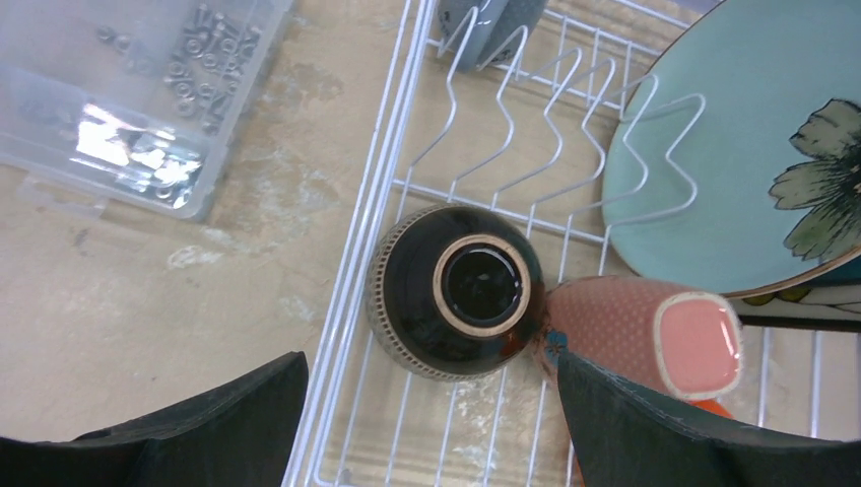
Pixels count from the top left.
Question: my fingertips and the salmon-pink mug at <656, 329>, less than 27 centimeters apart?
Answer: yes

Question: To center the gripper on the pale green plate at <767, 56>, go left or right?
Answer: right

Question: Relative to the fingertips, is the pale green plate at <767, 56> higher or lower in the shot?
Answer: higher

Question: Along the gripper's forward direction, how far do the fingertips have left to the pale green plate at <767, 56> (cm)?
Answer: 18.1 centimeters

